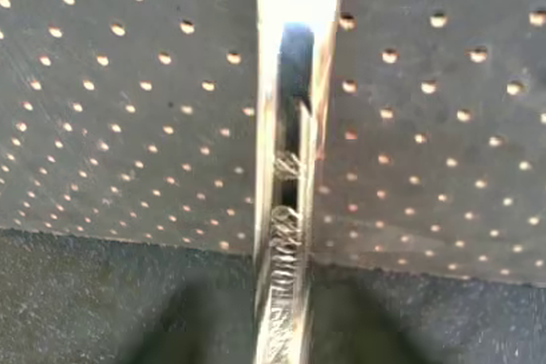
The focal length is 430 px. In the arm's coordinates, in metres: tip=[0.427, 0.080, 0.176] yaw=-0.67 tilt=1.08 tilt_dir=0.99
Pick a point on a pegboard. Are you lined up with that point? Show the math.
Pegboard: at (50, 28)
Spot straight below the gripper: below the image
Error right in the image ~ -0.081 m
Error up in the image ~ 0.098 m
Image right, in the arm's axes = (cos(yaw), sin(yaw)) = (cos(-0.67), sin(-0.67)) = (0.784, -0.621)
Image up, in the arm's axes = (-sin(yaw), cos(yaw)) = (0.621, 0.784)
Move = error right * image right + error up * image up = -0.081 * (0.784, -0.621) + 0.098 * (0.621, 0.784) = (-0.003, 0.127) m
Target = tip + move = (0.427, 0.080) + (-0.003, 0.127) = (0.424, 0.207) m
Distance to move = sqrt((-0.003)**2 + 0.127**2) = 0.127 m
Lined up (within 0.02 m)? 0.127 >= 0.02, so no
